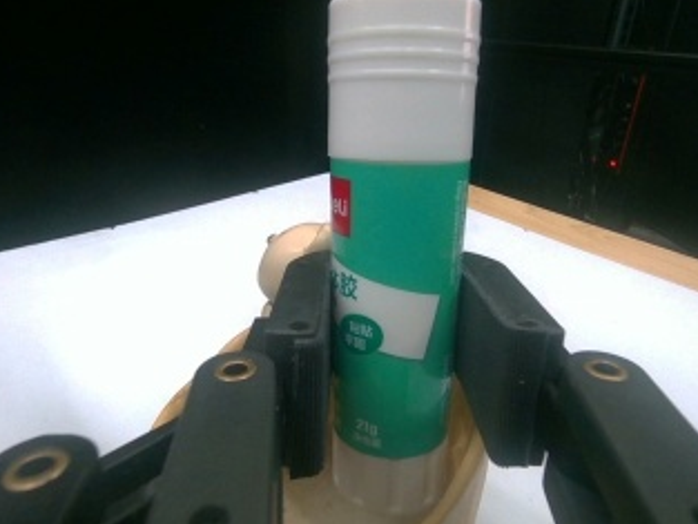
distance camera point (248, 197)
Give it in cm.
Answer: 42.5 cm
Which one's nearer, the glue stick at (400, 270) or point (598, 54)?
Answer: the glue stick at (400, 270)
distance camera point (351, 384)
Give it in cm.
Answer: 9.0 cm
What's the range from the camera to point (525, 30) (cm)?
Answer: 124.6 cm
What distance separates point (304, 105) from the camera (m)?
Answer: 1.092 m
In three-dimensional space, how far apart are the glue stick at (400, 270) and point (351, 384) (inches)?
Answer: 1.0 in
